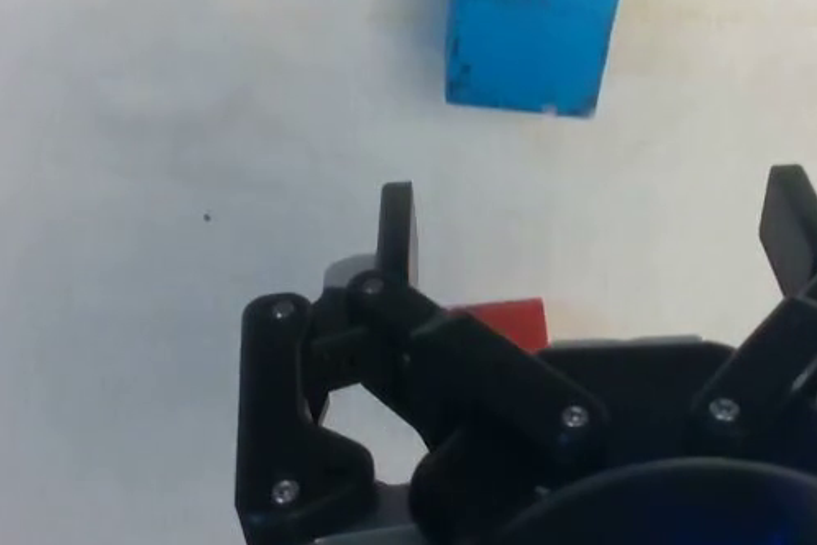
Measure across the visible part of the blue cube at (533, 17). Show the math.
True size ≈ 5.1 cm
Edges: (447, 10), (613, 24)
Size in the image = √((613 - 447)² + (24 - 10)²) = 167 px
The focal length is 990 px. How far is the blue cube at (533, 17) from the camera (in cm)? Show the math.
Depth = focal length · true size / size in the image = 990 · 5.1 / 167 = 30.2 cm
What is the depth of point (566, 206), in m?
0.40
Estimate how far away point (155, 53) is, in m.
0.37
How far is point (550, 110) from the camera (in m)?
0.33
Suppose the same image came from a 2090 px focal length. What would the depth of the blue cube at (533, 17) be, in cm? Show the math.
Depth = focal length · true size / size in the image = 2090 · 5.1 / 167 = 63.8 cm
